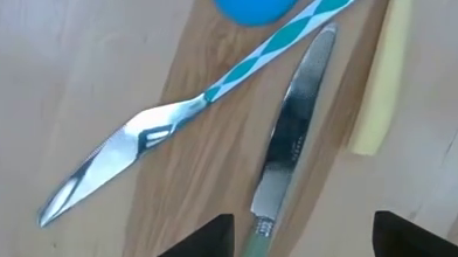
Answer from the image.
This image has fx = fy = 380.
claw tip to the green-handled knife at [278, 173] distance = 11.9 centimeters
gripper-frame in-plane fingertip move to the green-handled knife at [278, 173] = left by 0.8 centimeters, down by 2.7 centimeters
